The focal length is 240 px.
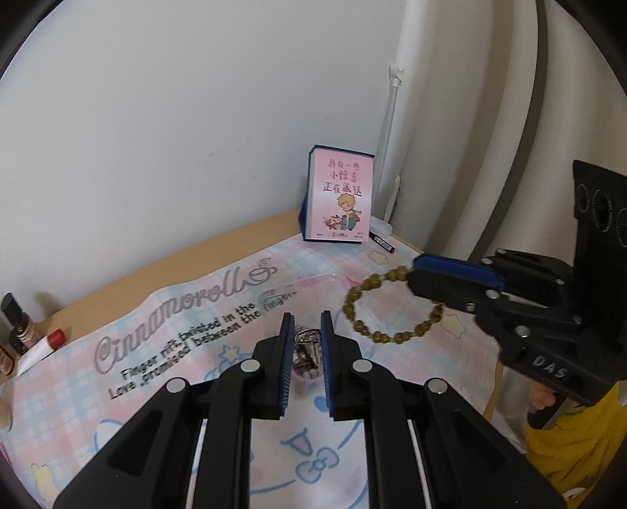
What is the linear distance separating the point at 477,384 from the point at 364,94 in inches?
24.11

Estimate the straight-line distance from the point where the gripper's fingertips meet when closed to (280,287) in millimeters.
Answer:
191

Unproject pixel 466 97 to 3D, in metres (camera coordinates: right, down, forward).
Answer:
(0.384, -0.407, 0.394)

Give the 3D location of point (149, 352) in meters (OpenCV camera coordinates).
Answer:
(-0.172, 0.096, 0.203)

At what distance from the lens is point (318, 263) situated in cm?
37.0

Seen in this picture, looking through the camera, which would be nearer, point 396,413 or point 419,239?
point 396,413

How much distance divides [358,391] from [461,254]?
0.563 meters

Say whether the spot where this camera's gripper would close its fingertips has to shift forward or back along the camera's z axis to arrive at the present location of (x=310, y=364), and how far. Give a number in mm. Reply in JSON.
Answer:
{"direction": "forward", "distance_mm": 104}

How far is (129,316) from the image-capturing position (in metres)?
0.230

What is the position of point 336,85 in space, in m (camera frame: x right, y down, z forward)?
(0.053, -0.363, 0.395)

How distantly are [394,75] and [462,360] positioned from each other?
0.680m

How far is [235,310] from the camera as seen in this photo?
276 mm

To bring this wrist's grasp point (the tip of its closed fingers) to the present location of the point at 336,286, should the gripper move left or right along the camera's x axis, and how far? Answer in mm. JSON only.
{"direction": "right", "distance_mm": 37}

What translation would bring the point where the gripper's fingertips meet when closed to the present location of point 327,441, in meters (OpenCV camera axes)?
(0.016, 0.126, 0.043)

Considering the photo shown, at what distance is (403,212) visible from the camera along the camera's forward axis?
60.5 centimetres

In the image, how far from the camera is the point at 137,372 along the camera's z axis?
0.596ft

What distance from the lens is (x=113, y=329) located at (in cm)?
20.9

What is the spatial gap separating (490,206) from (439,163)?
177 millimetres

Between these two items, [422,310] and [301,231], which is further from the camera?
[301,231]

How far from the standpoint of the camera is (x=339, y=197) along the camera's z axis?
37.5 centimetres

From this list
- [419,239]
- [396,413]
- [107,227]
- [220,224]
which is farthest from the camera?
[419,239]

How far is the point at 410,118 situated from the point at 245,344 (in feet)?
2.156

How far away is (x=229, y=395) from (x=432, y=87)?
2.300 ft

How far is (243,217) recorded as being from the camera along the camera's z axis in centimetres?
42.2

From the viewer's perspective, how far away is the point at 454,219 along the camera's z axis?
1.827 ft

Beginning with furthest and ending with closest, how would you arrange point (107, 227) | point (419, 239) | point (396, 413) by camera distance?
point (419, 239) → point (107, 227) → point (396, 413)
